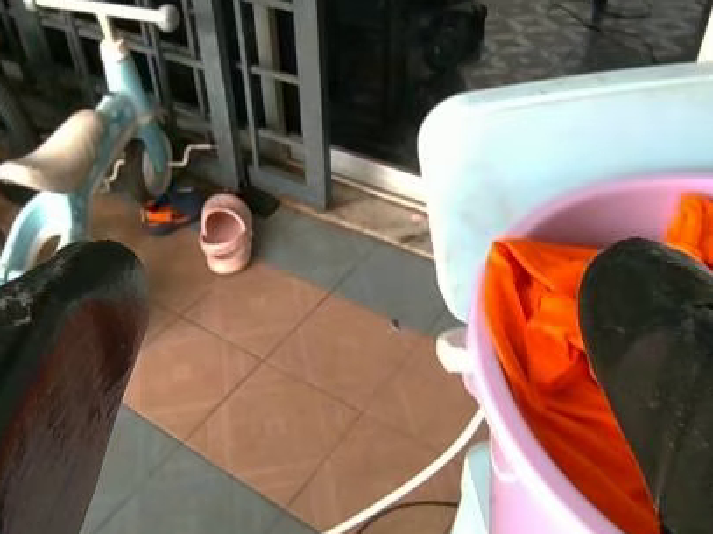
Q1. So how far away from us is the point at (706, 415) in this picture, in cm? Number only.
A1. 7.5

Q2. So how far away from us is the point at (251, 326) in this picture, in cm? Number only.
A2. 118.4

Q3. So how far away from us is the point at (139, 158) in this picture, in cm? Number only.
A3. 135.1

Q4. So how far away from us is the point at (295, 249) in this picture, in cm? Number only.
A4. 131.6

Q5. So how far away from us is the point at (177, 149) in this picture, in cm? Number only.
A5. 143.9

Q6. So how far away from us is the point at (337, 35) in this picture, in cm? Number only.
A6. 131.9

